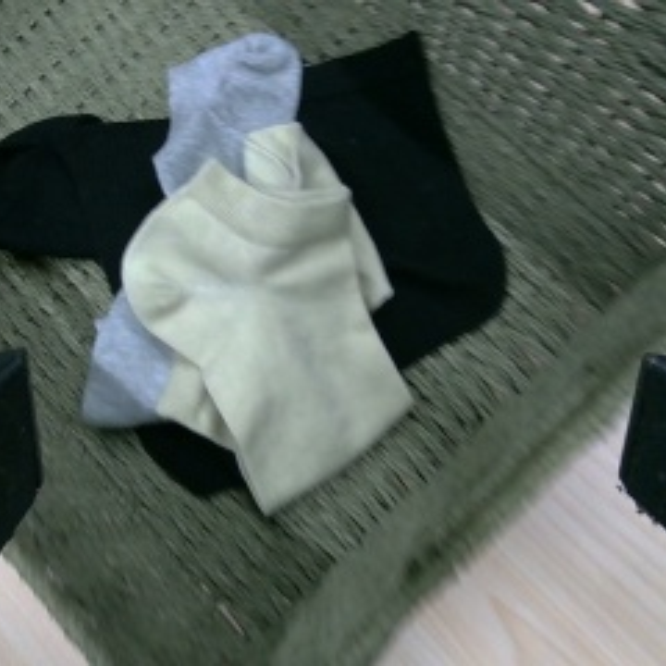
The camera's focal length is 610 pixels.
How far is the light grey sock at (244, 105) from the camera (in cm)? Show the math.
Real size ≈ 6.5 cm
Endpoints: (170, 124), (299, 91)
Size in the image = √((299 − 170)² + (124 − 91)²) = 133 px
Distance = focal length × real size / size in the image = 610 × 6.5 / 133 = 29.8 cm
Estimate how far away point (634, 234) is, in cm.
27.0
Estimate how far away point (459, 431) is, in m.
0.27
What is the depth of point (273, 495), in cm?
24.8
